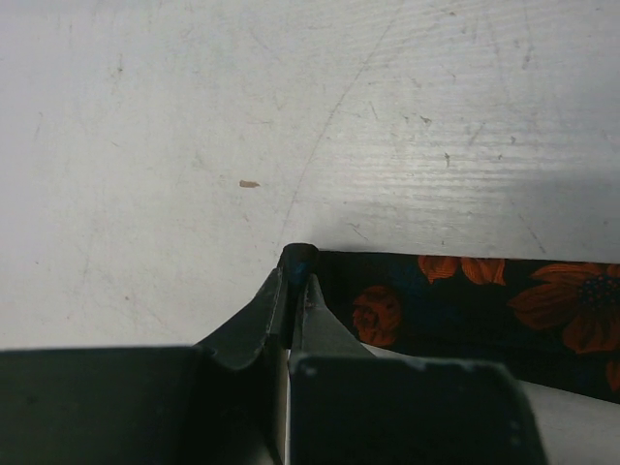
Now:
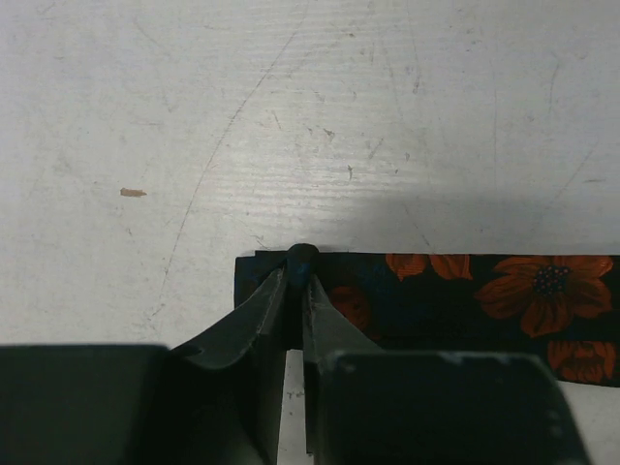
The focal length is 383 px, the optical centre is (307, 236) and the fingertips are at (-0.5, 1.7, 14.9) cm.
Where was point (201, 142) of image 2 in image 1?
[304, 137]
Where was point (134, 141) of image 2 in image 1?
[250, 139]
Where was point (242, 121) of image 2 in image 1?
[341, 114]
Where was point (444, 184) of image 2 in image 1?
[558, 170]
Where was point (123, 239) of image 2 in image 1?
[241, 225]
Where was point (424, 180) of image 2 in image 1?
[533, 166]
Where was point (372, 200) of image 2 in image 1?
[471, 188]
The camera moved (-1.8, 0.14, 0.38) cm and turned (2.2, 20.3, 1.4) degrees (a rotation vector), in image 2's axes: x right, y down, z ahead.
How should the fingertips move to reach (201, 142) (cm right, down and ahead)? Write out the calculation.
Same point in image 1: (304, 137)
Lens distortion: small
Without the rotation = (304, 137) rotated by (-2.2, -20.3, -1.4) degrees = (160, 148)
Shift in x = 160 - 201 = -41 px
Pixels from centre = 160 - 307 = -147 px
Depth = (focal length * move right - pixels from centre * move ahead) / shift = (383 * (-1.8) - (-147) * 0.38) / (-41) = (-689.4 - (-55.86)) / (-41) = -633.54 / (-41) = 15.5 cm
Right of the camera = (x - centre x) * depth / focal length = (201 - 307) * 15.5 / 383 = -4.3 cm
Down from the camera = (y - centre y) * depth / focal length = (142 - 236) * 15.5 / 383 = -3.8 cm
Offset = (right, down, depth) - fingertips = (-4.3, -3.8, 15.5) - (-0.5, 1.7, 14.9) = (-3.8, -5.5, 0.6) cm
Between the fingers? no
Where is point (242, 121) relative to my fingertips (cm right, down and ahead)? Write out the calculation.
Same point in image 1: (341, 114)
Lens distortion: small
Without the rotation = (341, 114) rotated by (-2.2, -20.3, -1.4) degrees = (200, 127)
Shift in x = 200 - 242 = -42 px
Pixels from centre = 200 - 307 = -107 px
Depth = (focal length * move right - pixels from centre * move ahead) / shift = (383 * (-1.8) - (-107) * 0.38) / (-42) = (-689.4 - (-40.66)) / (-42) = -648.74 / (-42) = 15.4 cm
Right of the camera = (x - centre x) * depth / focal length = (242 - 307) * 15.4 / 383 = -2.6 cm
Down from the camera = (y - centre y) * depth / focal length = (121 - 236) * 15.4 / 383 = -4.6 cm
Offset = (right, down, depth) - fingertips = (-2.6, -4.6, 15.4) - (-0.5, 1.7, 14.9) = (-2.1, -6.3, 0.5) cm
Between the fingers? no
